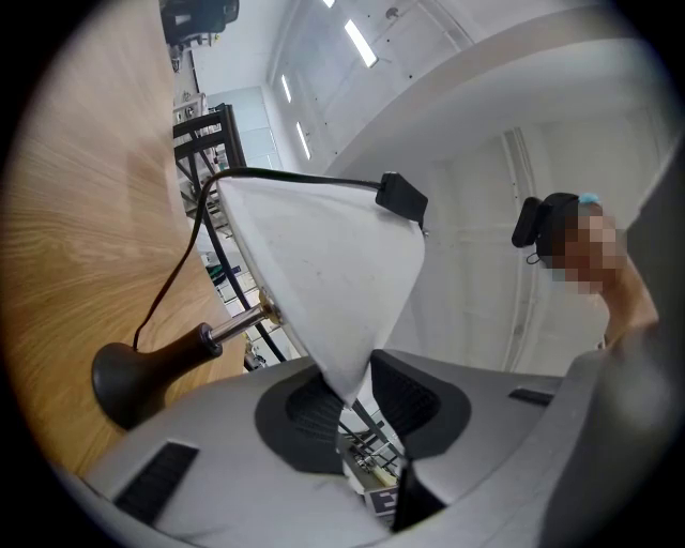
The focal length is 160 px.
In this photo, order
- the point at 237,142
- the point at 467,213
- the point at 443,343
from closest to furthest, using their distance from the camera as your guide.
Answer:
the point at 237,142 < the point at 467,213 < the point at 443,343

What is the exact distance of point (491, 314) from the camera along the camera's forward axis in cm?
218.0

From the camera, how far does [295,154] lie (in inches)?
174.18

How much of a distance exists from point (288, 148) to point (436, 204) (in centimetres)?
497.0

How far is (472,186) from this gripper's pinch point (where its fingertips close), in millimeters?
2671

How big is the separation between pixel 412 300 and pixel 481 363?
2188 mm

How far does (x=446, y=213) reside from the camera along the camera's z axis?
226.3cm

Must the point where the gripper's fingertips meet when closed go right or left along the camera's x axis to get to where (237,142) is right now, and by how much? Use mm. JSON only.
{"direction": "left", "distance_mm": 555}

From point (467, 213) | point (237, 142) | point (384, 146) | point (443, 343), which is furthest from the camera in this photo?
point (443, 343)

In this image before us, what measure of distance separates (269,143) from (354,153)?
179.85 inches

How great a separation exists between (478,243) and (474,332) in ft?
6.014

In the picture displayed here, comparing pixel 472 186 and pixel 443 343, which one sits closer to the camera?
pixel 472 186

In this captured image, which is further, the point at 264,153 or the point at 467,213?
the point at 264,153

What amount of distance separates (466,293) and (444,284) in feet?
1.497

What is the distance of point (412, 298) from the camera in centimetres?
381.5

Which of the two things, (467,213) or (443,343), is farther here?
(443,343)

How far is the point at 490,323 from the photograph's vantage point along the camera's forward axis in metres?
2.241

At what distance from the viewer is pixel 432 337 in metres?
3.745

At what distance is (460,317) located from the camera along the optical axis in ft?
9.235

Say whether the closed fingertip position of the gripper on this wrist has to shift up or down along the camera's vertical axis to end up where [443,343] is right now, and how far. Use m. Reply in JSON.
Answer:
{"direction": "down", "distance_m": 1.717}

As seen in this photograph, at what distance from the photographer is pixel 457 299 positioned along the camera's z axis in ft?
9.019

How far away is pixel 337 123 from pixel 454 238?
3.703 metres

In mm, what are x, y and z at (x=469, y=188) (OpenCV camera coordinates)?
(1712, -1165, 1786)

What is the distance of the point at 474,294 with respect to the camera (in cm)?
239.2

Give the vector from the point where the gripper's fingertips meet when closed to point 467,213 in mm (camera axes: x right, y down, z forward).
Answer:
(1773, -922, 1876)

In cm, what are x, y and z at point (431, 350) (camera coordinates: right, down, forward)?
(237.8, 219.2, 394.5)

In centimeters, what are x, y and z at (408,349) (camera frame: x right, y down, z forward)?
(206.0, 258.6, 489.9)
